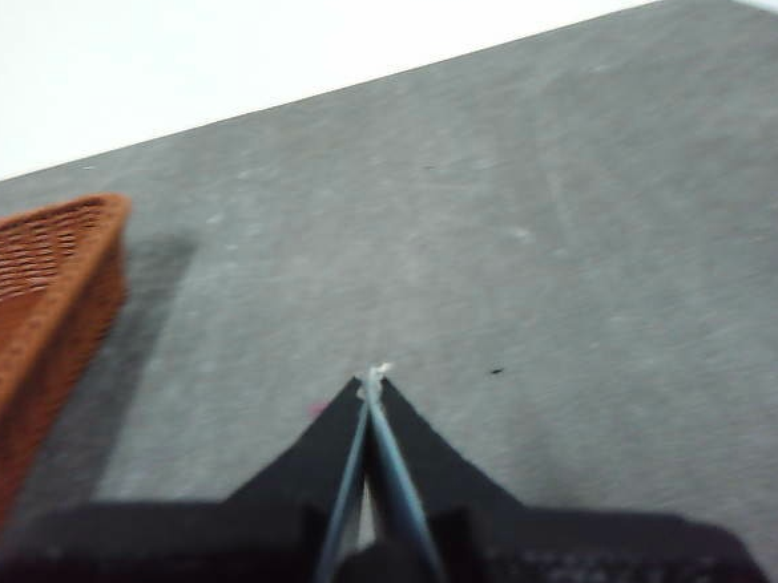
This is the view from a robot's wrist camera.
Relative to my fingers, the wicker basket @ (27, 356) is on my left.
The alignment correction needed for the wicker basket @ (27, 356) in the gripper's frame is 0.17 m to the left and 0.07 m down.
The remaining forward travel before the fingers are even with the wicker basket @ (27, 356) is 0.14 m.
